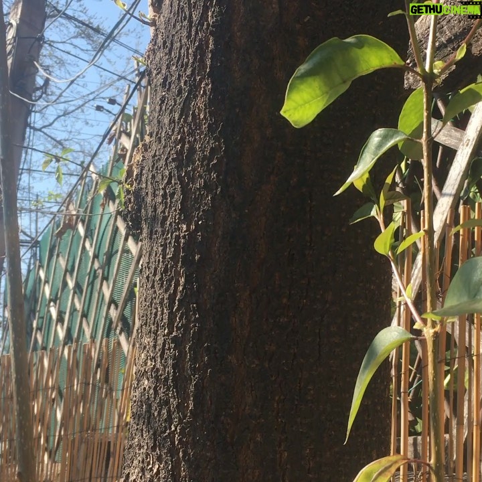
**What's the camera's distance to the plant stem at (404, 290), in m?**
About 0.729 metres.

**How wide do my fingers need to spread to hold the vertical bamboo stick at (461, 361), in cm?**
0.7 centimetres or so.

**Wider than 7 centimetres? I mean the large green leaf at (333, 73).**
No

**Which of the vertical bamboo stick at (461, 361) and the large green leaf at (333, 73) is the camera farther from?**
The vertical bamboo stick is further away.

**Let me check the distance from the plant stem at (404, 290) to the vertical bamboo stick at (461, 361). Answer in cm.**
Estimated: 43.2 centimetres.

